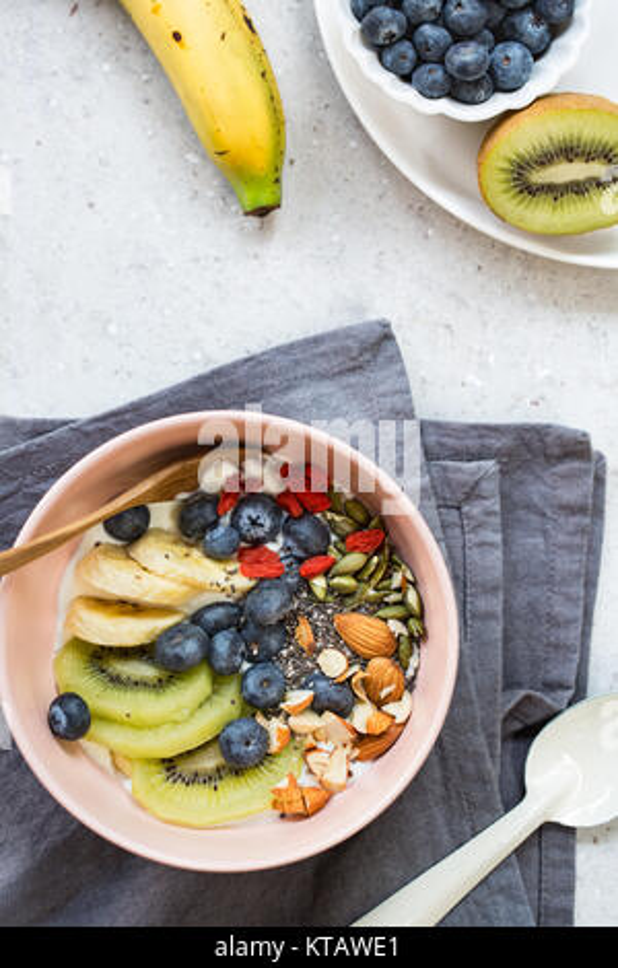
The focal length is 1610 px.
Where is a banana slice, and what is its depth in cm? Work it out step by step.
Pixel: (188, 563)
Opposite edges: (130, 544), (250, 588)
Apparent size = sqrt((250 - 130)^2 + (588 - 544)^2) = 128 px
Real size ≈ 4.1 cm
Depth = focal length * real size / apparent size = 1610 * 4.1 / 128 = 51.6 cm
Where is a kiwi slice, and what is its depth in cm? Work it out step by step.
Pixel: (211, 785)
Opposite edges: (134, 793), (299, 773)
Apparent size = sqrt((299 - 134)^2 + (793 - 773)^2) = 166 px
Real size ≈ 5.3 cm
Depth = focal length * real size / apparent size = 1610 * 5.3 / 166 = 51.4 cm
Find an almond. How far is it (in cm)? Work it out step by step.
Pixel: (365, 635)
Opposite edges: (334, 616), (394, 649)
Apparent size = sqrt((394 - 334)^2 + (649 - 616)^2) = 68 px
Real size ≈ 2.2 cm
Depth = focal length * real size / apparent size = 1610 * 2.2 / 68 = 52.1 cm
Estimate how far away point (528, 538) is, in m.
0.560
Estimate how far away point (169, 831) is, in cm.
51.4
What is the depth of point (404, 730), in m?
0.522
